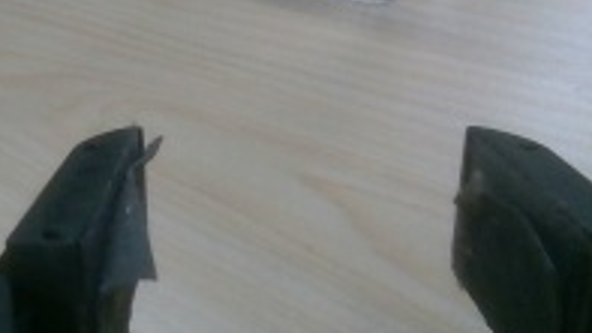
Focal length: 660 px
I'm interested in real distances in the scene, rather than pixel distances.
spatial distance pixel <40, 175> to pixel <386, 295>: 116 mm
depth reading for pixel <521, 70>: 242 mm
pixel <422, 238> depth (from camera): 184 mm
nearer the camera, pixel <386, 295> or pixel <79, 256>: pixel <79, 256>
pixel <557, 262>-to-pixel <40, 175> depth gap: 130 mm
pixel <28, 4> range from camera: 300 mm
